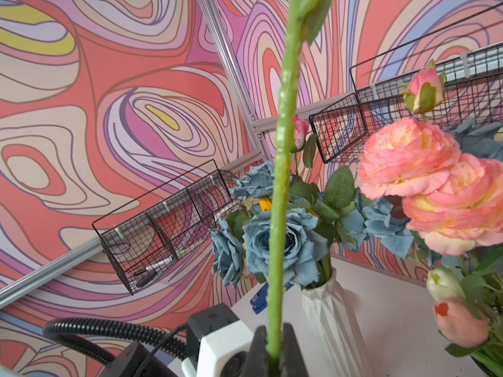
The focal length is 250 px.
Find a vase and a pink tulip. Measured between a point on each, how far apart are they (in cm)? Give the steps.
Vase: at (325, 306), depth ≈ 40.6 cm
Pink tulip: at (464, 329), depth ≈ 20.6 cm
Gap across the image ≈ 9.9 cm
Depth gap = 40.6 - 20.6 = 20.0 cm
Straight-line distance = √(gap across the image² + depth gap²) = √(9.9² + 20.0²) = 22.3 cm
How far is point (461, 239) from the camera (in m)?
0.18
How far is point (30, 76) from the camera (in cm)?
55.5
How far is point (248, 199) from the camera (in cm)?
36.8
